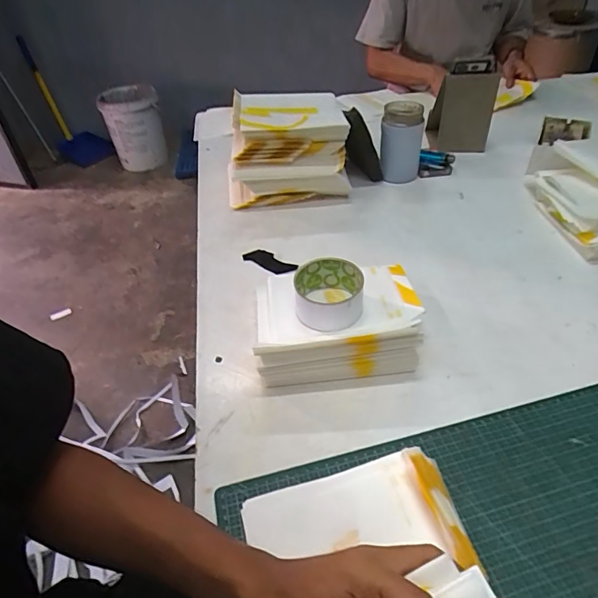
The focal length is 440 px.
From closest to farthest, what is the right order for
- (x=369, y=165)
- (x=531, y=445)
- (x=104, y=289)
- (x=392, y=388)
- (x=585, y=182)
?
1. (x=531, y=445)
2. (x=392, y=388)
3. (x=585, y=182)
4. (x=369, y=165)
5. (x=104, y=289)

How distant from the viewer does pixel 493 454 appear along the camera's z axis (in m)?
0.436

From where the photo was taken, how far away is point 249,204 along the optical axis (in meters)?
0.857

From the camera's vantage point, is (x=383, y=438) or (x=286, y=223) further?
(x=286, y=223)

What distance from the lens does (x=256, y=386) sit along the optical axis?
0.517m

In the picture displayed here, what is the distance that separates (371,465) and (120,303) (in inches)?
62.79

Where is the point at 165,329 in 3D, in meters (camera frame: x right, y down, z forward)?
(-0.488, 0.113, 1.630)

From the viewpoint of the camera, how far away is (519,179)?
85.3 centimetres

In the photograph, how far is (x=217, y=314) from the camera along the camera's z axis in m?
0.618

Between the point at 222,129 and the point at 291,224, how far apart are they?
0.583 meters

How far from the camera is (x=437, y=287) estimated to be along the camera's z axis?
0.634 meters

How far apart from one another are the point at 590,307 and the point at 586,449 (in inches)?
8.92

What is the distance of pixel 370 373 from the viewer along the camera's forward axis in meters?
0.505

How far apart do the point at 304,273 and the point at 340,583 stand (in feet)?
1.153

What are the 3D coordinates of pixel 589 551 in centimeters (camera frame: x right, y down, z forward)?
(24.1, 20.9, 36.9)

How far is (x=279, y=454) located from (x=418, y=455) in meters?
0.135

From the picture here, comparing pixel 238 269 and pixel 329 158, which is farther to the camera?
pixel 329 158

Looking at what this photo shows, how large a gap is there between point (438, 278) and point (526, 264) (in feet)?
0.449

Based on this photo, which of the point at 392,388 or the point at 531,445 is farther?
the point at 392,388

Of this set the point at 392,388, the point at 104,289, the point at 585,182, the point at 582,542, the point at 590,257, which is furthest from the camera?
the point at 104,289

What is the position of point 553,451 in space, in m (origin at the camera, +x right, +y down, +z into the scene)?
(0.249, 0.150, 0.436)

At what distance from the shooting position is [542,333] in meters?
0.554

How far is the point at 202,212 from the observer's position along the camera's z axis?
2.829 feet
